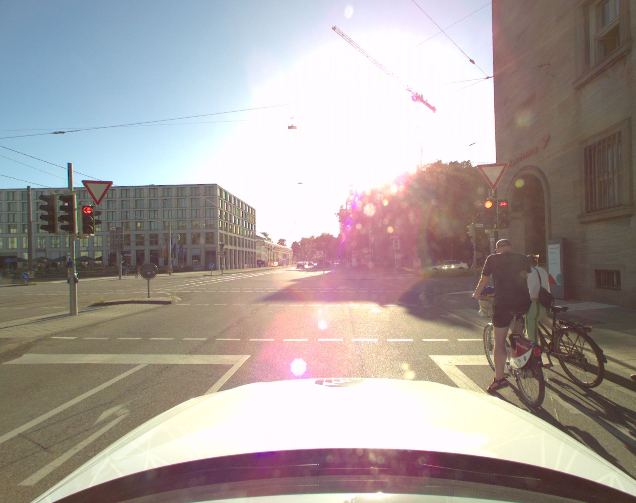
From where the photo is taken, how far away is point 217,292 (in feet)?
53.4

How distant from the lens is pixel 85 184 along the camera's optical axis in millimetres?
9608

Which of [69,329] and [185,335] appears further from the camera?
[69,329]

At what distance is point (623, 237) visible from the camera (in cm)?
765

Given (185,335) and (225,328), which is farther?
(225,328)

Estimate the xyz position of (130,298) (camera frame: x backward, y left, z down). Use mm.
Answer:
(-14846, 8676, 2157)

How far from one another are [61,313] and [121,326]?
375 centimetres

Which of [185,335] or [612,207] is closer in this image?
[185,335]

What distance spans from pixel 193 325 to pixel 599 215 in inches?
446

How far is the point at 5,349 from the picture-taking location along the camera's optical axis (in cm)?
577

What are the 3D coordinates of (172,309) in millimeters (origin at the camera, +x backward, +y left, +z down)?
(-10573, 4826, 1930)

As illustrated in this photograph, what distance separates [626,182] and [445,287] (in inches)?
404

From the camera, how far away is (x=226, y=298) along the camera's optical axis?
13512mm

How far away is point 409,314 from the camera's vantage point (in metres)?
9.05

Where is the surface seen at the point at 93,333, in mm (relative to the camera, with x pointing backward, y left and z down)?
(-7175, 5005, 1808)

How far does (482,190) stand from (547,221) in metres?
34.4

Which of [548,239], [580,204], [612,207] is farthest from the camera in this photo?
[548,239]

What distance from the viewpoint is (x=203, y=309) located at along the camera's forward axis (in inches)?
410

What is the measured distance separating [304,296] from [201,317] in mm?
5887

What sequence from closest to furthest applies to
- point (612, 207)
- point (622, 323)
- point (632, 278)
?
point (622, 323)
point (632, 278)
point (612, 207)

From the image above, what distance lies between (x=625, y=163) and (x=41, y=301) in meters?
21.8

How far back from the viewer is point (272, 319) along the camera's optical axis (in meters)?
8.49

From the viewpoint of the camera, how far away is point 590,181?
8793mm
